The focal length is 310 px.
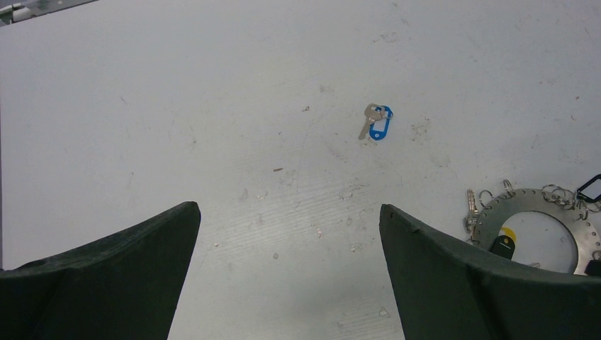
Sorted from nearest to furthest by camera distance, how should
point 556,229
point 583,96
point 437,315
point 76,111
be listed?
point 437,315, point 556,229, point 583,96, point 76,111

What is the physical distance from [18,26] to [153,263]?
63.5 cm

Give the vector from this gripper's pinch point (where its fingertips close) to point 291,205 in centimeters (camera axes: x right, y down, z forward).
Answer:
(-0.4, 2.4, 24.2)

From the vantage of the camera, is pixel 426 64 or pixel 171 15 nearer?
pixel 426 64

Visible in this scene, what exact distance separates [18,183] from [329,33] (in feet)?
1.631

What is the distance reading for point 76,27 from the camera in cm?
49.0

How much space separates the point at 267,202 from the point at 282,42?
0.775ft

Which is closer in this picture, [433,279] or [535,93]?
[433,279]

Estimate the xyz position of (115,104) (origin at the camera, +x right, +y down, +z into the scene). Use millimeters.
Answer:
(-271, -103, 450)

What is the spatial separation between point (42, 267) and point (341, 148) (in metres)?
0.356

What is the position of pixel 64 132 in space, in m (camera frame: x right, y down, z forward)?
(-0.346, -0.062, 0.447)

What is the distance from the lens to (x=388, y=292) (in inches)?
14.06

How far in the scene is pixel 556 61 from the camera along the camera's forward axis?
0.402m

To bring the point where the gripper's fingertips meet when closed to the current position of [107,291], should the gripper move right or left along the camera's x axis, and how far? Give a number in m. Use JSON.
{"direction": "left", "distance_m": 0.045}

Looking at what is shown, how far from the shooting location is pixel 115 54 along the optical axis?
1.545 feet

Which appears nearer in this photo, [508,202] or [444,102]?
[508,202]

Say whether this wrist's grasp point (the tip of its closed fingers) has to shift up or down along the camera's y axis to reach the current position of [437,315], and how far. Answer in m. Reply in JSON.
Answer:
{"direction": "down", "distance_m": 0.023}

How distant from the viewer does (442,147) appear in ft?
1.282

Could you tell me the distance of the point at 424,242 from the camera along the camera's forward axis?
0.313ft

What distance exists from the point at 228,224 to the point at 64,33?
0.422 meters

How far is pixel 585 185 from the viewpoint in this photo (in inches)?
14.27

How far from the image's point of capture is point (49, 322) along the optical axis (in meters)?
0.063

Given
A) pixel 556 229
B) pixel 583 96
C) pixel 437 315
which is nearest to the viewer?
pixel 437 315

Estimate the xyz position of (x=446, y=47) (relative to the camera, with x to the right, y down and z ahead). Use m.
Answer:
(0.205, -0.176, 0.422)

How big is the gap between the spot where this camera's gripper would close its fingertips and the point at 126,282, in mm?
78

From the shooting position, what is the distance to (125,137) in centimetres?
43.6

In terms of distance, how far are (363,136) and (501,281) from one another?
1.162 feet
